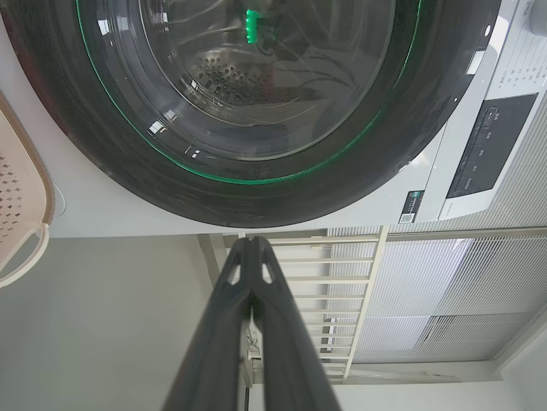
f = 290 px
Could you estimate how far the spot at pixel (260,126) is from the camera (cm)? Roughly is fine.
43 centimetres
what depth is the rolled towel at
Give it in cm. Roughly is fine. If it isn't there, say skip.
skip
Do you have the basket in sight? Return a boolean.
true
I'm wondering how far the spot at pixel (512,314) is from the spot at pixel (218,28). Give it in cm. Roughly is fine.
278 centimetres
Give a pixel on the door, and its distance along the optical axis in cm. If it isn't there, say skip.
(251,193), 43 centimetres
